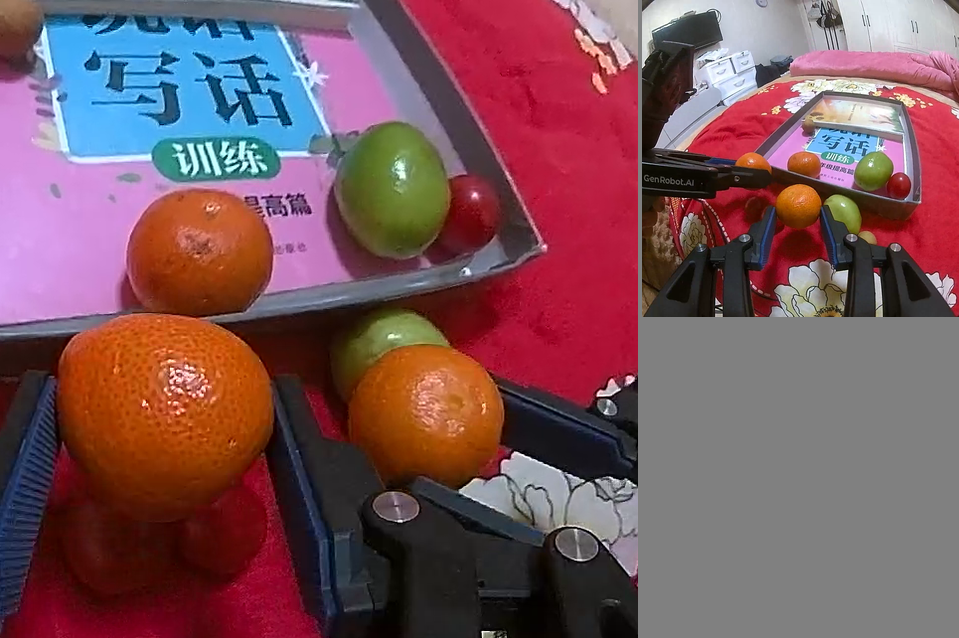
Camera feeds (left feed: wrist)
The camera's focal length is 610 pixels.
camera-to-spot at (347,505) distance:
8.6 cm
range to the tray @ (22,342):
12.8 cm
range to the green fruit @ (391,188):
20.7 cm
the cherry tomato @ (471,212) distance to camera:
23.3 cm
